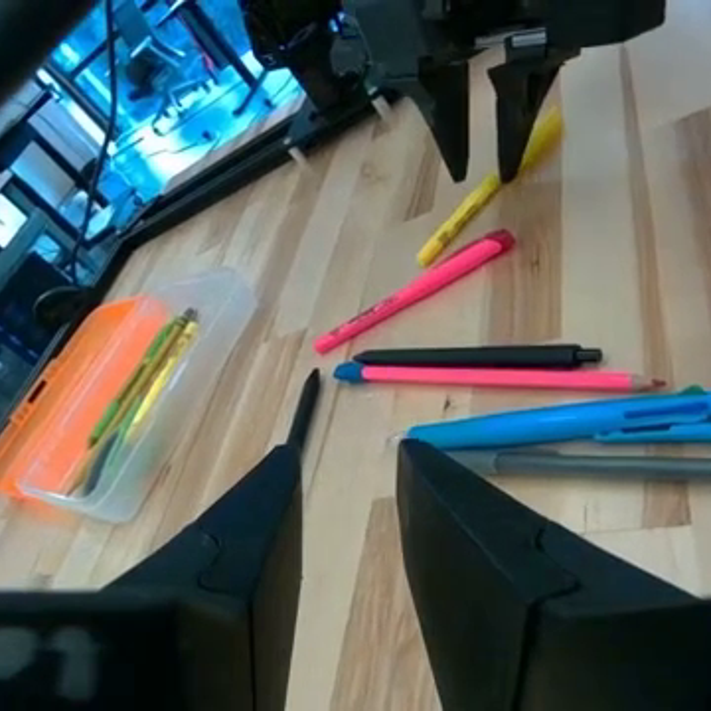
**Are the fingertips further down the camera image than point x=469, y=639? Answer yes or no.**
no

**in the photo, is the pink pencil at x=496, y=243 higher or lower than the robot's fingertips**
higher

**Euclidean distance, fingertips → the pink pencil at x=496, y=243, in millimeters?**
285 mm

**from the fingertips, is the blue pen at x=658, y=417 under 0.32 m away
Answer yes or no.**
yes

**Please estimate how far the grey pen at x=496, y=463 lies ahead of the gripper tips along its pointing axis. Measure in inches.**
5.5 in

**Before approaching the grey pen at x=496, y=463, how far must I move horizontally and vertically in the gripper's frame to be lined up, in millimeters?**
73 mm to the right, then 75 mm down

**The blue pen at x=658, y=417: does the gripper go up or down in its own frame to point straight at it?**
down

